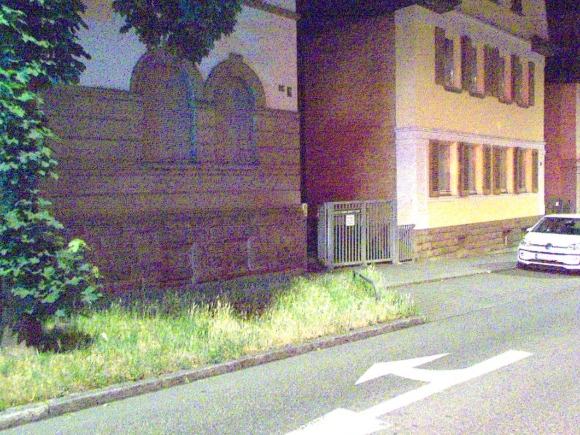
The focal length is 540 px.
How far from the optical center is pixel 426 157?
15507 millimetres

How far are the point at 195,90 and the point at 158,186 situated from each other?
1.86m

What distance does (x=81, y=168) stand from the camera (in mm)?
7870

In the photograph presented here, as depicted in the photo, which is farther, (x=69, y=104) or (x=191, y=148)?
(x=191, y=148)

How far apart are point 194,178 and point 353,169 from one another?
8.00m

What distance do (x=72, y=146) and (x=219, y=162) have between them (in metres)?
2.89

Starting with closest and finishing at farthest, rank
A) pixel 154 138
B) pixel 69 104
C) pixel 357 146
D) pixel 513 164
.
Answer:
pixel 69 104
pixel 154 138
pixel 357 146
pixel 513 164

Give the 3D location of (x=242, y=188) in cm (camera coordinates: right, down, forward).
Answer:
(-93, -54, 1043)

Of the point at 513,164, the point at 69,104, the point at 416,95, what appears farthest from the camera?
the point at 513,164

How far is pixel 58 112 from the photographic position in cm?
759

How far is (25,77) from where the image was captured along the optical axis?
447 centimetres

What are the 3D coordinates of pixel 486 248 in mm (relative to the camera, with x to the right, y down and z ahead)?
(6138, 948, 18295)

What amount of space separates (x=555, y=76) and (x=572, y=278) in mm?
14522

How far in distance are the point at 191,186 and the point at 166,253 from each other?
124 cm

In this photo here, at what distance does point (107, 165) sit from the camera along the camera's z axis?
8.21 meters

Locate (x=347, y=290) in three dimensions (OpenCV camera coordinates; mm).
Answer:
(853, 1073, 8538)

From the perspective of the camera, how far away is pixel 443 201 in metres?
16.2

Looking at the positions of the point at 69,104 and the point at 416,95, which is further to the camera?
the point at 416,95

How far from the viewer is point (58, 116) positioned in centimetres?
757

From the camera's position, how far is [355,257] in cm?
1332

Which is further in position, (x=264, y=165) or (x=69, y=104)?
(x=264, y=165)

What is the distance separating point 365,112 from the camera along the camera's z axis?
1624 centimetres

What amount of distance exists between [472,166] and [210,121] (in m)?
10.2
